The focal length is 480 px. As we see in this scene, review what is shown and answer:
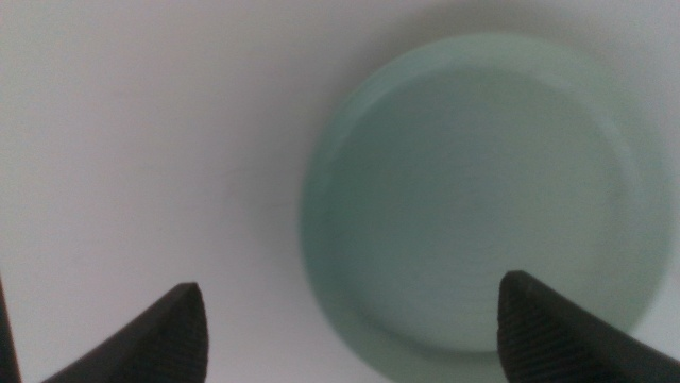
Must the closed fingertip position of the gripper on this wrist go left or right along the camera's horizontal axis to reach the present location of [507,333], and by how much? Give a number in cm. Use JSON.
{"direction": "right", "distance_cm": 3.4}

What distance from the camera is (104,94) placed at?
0.764ft

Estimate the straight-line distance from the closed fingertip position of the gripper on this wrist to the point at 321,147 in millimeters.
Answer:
129

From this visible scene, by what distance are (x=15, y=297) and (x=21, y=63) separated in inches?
4.58

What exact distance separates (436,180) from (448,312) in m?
0.070

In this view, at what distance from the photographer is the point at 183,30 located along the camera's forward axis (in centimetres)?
23.0

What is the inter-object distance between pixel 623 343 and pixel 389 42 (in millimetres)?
181

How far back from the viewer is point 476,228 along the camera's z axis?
0.809 feet

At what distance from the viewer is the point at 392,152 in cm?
23.9

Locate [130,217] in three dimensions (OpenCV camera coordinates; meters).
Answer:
(-0.107, 0.012, 0.241)

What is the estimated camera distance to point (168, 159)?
0.238m

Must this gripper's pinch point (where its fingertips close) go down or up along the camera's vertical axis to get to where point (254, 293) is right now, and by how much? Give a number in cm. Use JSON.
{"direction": "down", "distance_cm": 2.2}

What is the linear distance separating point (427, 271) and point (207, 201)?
11.7cm

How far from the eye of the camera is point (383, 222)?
244 millimetres

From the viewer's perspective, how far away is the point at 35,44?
0.751ft

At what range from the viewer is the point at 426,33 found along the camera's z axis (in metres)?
0.233

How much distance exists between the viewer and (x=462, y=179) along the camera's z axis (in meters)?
0.243

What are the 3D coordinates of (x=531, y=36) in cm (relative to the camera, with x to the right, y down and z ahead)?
(9.1, -7.6, 23.5)

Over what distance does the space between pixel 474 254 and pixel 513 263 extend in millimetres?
21

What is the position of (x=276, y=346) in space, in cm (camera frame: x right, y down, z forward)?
(-3.6, 7.9, 25.1)

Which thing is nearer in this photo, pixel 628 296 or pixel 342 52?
pixel 342 52

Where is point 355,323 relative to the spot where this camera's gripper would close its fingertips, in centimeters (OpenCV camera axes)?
(0.1, 3.8, 12.7)

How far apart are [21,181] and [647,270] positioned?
320mm
